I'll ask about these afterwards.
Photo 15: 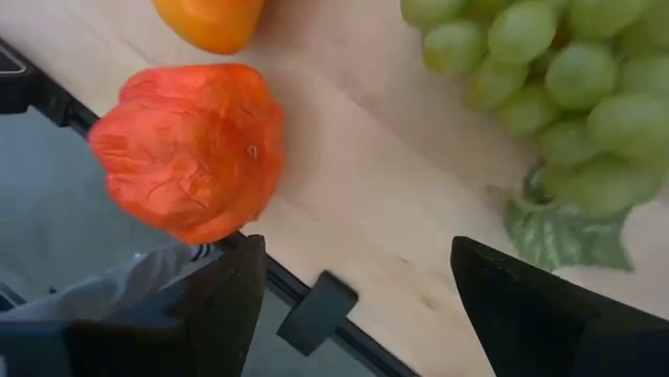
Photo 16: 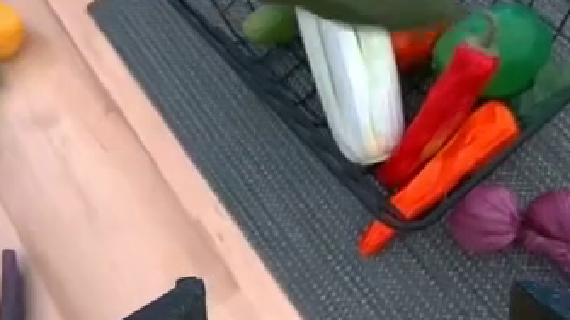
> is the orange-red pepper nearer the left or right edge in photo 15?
left
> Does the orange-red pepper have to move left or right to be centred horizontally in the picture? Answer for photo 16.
left
